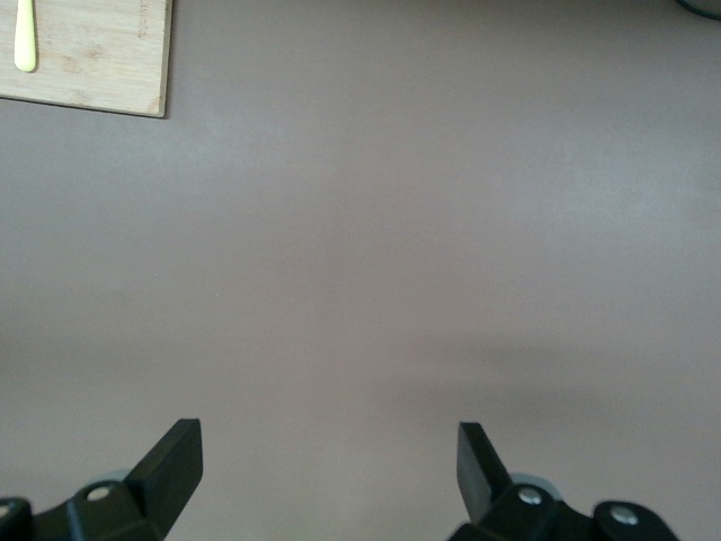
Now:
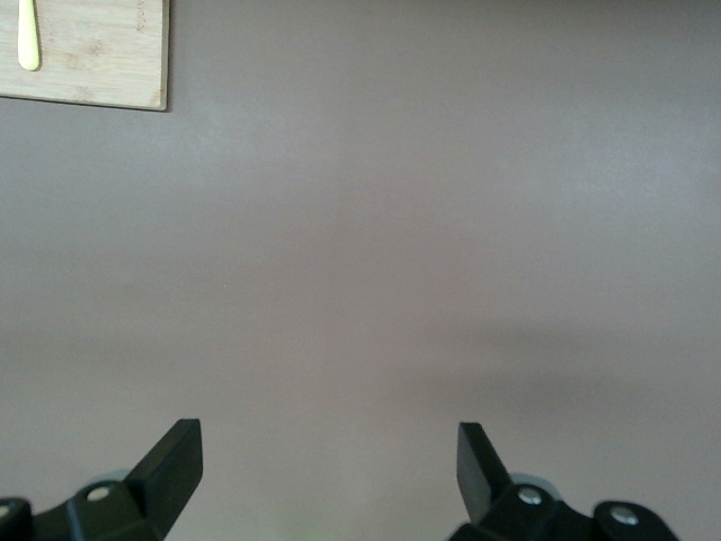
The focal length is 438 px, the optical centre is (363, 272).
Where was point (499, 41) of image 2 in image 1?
[496, 63]
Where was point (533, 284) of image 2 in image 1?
[523, 300]
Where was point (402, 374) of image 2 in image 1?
[393, 387]
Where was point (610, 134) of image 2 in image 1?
[599, 157]
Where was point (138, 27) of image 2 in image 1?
[139, 34]
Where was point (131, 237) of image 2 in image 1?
[123, 243]
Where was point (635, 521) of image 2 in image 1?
on the gripper
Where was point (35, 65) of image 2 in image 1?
[31, 67]
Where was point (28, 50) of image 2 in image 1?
[25, 51]
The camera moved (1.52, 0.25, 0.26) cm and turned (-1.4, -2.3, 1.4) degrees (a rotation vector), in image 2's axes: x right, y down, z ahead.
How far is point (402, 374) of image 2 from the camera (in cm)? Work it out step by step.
Match in image 1: (393, 387)
Lens distortion: small
Without the rotation = (393, 387) rotated by (1.4, 2.3, -1.4) degrees = (413, 375)
Shift in x = 413 − 402 = 11 px
Pixels from centre = 413 − 363 = 50 px
Depth = (focal length × move right − pixels from centre × move ahead) ÷ shift = (438 × 1.52 − 50 × 0.26) ÷ 11 = (665.76 − 13) ÷ 11 = 652.76 ÷ 11 = 59.3 cm
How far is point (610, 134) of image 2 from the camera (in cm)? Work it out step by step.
Match in image 1: (599, 157)
Lens distortion: small
Without the rotation = (599, 157) rotated by (1.4, 2.3, -1.4) degrees = (621, 137)
Shift in x = 621 − 610 = 11 px
Pixels from centre = 621 − 363 = 258 px
Depth = (focal length × move right − pixels from centre × move ahead) ÷ shift = (438 × 1.52 − 258 × 0.26) ÷ 11 = (665.76 − 67.08) ÷ 11 = 598.68 ÷ 11 = 54.4 cm
